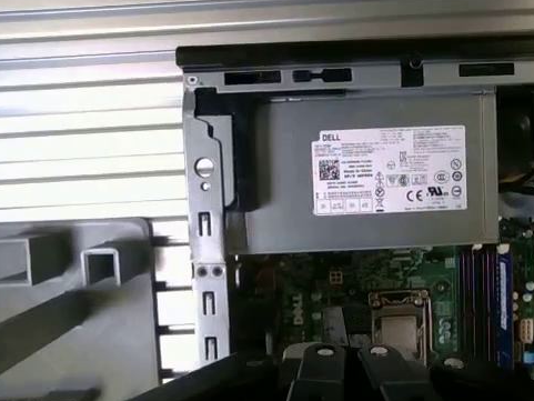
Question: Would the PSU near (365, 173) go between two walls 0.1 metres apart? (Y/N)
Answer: Y.

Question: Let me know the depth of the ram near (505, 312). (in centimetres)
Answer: 34.5

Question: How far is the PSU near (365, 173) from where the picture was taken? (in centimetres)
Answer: 22.2

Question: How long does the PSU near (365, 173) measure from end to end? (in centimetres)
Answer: 12.2

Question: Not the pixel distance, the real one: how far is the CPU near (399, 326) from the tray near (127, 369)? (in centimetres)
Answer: 23.8

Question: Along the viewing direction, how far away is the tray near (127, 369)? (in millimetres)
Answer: 380

